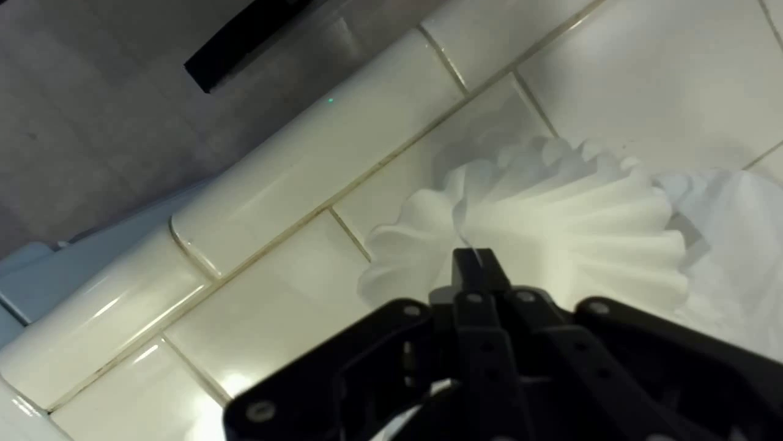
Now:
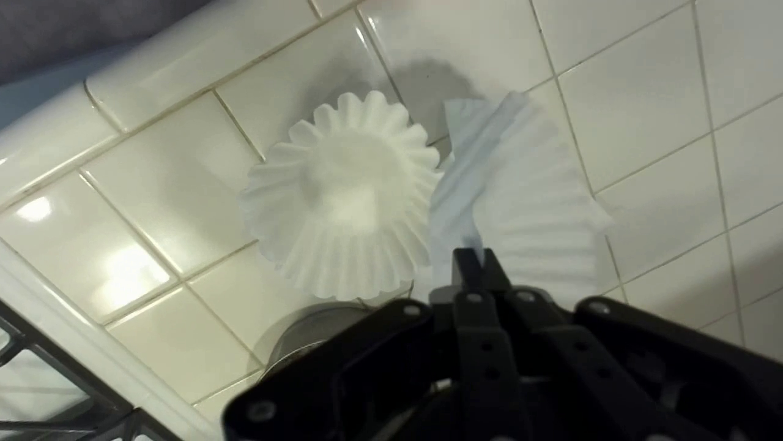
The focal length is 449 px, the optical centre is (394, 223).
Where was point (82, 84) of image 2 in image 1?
[167, 225]
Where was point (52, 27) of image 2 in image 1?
[154, 172]
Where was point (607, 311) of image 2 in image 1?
on the gripper
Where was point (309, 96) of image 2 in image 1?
hidden
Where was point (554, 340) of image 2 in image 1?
on the gripper
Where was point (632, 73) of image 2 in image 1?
out of view
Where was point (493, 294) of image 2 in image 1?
on the gripper
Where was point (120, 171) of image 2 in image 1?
[213, 330]
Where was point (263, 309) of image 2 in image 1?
out of view
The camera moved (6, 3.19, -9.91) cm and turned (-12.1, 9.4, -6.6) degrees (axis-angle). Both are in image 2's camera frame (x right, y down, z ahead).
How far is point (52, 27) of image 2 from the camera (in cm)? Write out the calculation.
Match in image 1: (154, 172)
Lens distortion: small
Without the rotation = (154, 172) rotated by (12.1, -9.4, 6.6) degrees = (46, 22)
Disparity in x = 46 - 52 = -6 px, too small to triangulate
Depth by eye ≈ 109.0 cm
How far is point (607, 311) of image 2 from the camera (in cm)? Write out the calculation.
Match in image 1: it moves with the camera, so can't triangulate
Depth by eye ≈ 11.8 cm
